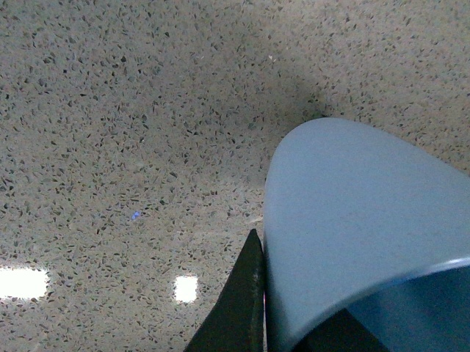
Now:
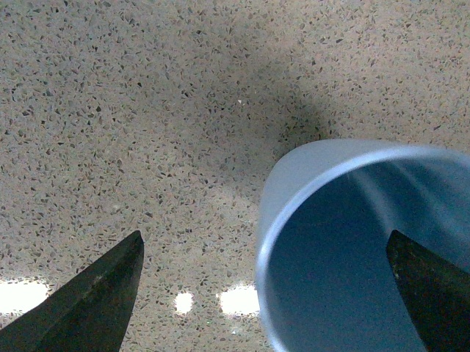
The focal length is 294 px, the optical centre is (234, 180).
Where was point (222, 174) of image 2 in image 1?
[250, 134]
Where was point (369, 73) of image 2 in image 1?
[402, 33]
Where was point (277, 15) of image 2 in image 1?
out of view
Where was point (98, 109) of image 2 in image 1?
[123, 59]
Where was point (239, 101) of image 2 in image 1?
[270, 57]
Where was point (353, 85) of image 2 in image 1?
[386, 45]
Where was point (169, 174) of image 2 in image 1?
[196, 132]
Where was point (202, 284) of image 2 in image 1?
[226, 249]
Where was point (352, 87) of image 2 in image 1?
[385, 47]
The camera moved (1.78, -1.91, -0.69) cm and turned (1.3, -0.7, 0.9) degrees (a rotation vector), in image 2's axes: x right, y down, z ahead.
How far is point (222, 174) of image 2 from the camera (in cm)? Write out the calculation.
In image 1: (250, 134)
Lens distortion: small
Corrected for the turn = (250, 134) rotated by (-1.3, 0.7, -0.9) degrees = (253, 141)
Parallax in y = 141 - 174 = -33 px
Pixels from centre = 141 - 180 = -39 px
Depth = (focal length * move down - pixels from centre * move ahead) / parallax = (294 * (-1.91) - (-39) * (-0.69)) / (-33) = (-561.54 - 26.91) / (-33) = -588.45 / (-33) = 17.8 cm
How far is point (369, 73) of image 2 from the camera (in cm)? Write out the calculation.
In image 1: (402, 33)
Lens distortion: small
Corrected for the turn = (402, 33) rotated by (-1.3, 0.7, -0.9) degrees = (403, 38)
Parallax in y = 38 - 73 = -35 px
Pixels from centre = 38 - 180 = -142 px
Depth = (focal length * move down - pixels from centre * move ahead) / parallax = (294 * (-1.91) - (-142) * (-0.69)) / (-35) = (-561.54 - 97.98) / (-35) = -659.52 / (-35) = 18.8 cm
